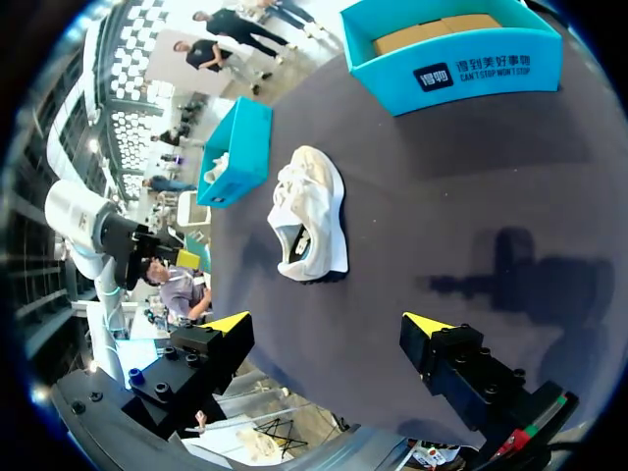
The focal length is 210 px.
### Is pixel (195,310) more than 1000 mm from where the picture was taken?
Yes.

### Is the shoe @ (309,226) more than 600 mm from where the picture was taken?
No.

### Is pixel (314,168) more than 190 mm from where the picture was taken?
Yes.

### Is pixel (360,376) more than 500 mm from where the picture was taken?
No.

